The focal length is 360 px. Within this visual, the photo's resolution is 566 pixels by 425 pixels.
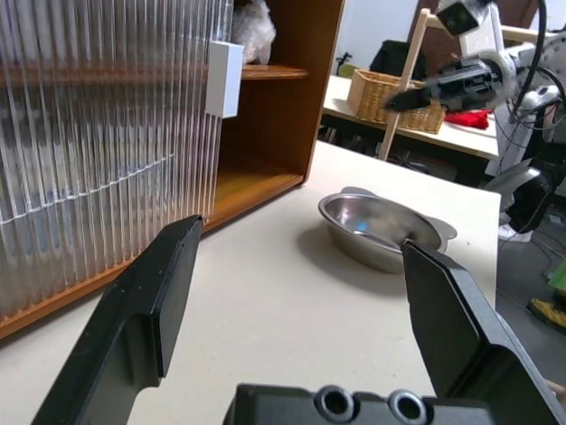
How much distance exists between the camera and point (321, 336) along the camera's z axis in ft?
0.897

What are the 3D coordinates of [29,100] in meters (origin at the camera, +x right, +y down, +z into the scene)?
(-0.134, -0.059, 0.186)

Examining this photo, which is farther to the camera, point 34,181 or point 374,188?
point 374,188

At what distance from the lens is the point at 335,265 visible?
14.39 inches

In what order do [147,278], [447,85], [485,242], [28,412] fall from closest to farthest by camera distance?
[147,278] < [28,412] < [447,85] < [485,242]

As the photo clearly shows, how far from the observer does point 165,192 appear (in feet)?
0.963

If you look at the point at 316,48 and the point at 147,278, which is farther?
the point at 316,48

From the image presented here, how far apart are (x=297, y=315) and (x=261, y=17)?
299mm

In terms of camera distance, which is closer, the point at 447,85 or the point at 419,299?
the point at 419,299

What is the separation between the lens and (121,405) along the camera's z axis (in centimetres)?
7.0

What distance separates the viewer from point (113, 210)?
0.256 metres

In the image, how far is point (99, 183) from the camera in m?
0.238

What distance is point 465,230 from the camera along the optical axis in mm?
492

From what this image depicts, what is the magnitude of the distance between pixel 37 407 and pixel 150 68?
0.703 feet

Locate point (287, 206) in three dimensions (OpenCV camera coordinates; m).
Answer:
(0.007, -0.008, 0.465)

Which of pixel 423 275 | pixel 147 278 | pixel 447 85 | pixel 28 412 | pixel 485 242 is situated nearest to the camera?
pixel 147 278

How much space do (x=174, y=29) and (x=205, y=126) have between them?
8.1cm

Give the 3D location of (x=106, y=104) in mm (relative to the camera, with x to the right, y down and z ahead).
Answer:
(-112, -68, 223)

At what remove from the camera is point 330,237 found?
1.350 feet

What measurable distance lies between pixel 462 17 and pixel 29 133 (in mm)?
387

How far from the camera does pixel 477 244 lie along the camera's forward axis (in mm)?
459

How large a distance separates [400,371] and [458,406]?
0.707 feet

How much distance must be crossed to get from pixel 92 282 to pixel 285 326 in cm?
14.6
